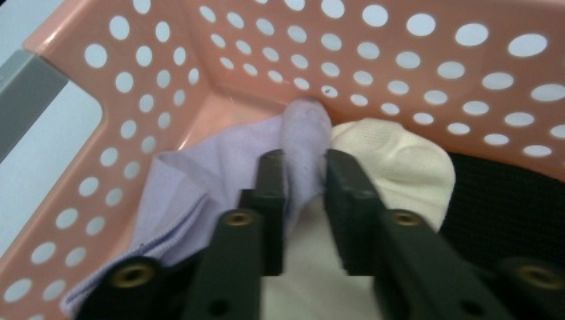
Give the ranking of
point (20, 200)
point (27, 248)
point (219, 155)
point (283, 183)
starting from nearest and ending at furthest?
point (283, 183) → point (27, 248) → point (219, 155) → point (20, 200)

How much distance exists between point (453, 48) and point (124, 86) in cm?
12.7

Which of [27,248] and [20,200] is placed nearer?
[27,248]

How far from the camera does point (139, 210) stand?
0.141 metres

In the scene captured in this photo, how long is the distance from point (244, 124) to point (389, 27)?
0.292 feet

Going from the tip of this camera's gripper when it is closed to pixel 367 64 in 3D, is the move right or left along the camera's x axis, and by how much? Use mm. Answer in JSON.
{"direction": "right", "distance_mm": 25}

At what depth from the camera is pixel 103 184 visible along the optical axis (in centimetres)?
12.9

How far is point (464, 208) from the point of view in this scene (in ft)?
0.370

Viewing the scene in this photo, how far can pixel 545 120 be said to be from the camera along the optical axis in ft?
0.336

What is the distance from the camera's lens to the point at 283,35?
0.123 metres

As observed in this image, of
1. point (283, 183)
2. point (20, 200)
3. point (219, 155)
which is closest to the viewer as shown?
point (283, 183)

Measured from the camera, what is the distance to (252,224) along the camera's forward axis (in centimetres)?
6.8

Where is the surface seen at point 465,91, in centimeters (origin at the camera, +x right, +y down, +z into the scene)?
(6.8, -2.5, 10.7)

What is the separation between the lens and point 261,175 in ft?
0.290

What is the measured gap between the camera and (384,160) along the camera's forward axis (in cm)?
11.7

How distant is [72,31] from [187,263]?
0.093 metres

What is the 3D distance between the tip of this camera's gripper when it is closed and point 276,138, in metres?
0.035

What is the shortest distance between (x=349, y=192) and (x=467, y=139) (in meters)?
0.084

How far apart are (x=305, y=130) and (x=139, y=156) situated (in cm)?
8.7

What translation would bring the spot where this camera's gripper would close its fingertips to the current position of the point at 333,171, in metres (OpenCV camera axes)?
(0.007, -0.003, -0.025)

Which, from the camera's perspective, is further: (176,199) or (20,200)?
(20,200)

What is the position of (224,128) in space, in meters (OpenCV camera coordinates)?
(-0.032, -0.018, 0.164)

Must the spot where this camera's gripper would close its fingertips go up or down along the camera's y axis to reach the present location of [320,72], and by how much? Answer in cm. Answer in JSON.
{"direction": "up", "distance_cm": 4.6}

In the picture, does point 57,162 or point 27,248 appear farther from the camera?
point 57,162

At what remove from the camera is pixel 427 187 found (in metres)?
0.112

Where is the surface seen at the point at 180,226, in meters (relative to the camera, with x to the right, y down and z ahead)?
(-0.040, 0.026, 0.114)

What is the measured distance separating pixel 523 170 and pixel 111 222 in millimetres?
184
